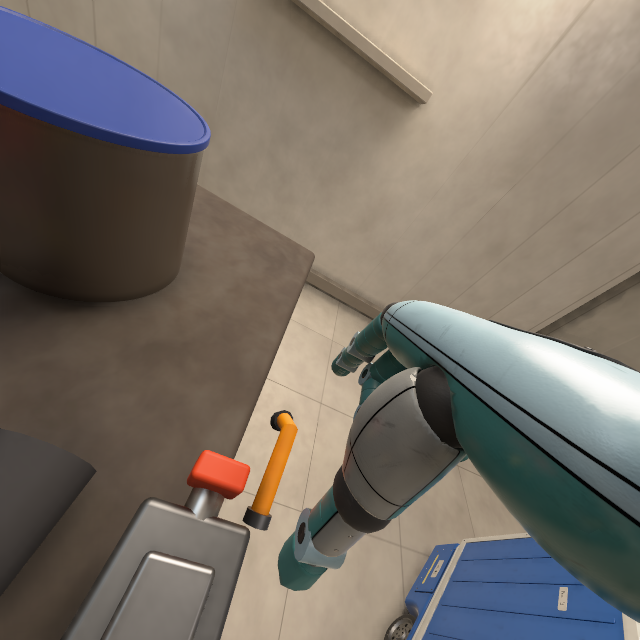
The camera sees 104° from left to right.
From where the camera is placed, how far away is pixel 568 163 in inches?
47.05

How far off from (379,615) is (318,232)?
1.74 meters

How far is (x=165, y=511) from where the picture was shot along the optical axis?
16.8 cm

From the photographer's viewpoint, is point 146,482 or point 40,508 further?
point 146,482

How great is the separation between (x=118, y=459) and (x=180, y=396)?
0.251 feet

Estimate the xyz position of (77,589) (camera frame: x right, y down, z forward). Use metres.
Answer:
(-0.175, 0.195, 0.181)

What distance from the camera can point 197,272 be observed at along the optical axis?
43.2cm

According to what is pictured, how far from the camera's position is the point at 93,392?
10.15 inches

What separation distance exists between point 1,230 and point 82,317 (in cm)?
10.4

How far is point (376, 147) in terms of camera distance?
4.192 feet

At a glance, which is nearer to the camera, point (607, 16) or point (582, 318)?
point (607, 16)

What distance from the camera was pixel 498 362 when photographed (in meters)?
0.07

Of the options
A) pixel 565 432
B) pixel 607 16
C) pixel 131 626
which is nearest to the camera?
pixel 565 432

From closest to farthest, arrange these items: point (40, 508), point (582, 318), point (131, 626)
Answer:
point (131, 626) < point (40, 508) < point (582, 318)

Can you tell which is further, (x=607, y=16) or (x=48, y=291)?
(x=607, y=16)

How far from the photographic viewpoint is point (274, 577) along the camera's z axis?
2.522ft

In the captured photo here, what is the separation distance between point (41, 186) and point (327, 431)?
46.55 inches

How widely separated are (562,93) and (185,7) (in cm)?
164.8

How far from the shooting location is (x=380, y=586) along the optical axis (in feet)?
2.91

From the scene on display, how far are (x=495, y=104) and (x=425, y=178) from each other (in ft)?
1.21

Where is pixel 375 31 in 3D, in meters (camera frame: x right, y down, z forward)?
(0.229, -1.189, 1.033)

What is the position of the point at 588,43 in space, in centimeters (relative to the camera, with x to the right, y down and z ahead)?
(103.3, -106.4, 96.4)

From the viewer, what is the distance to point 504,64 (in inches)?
40.64
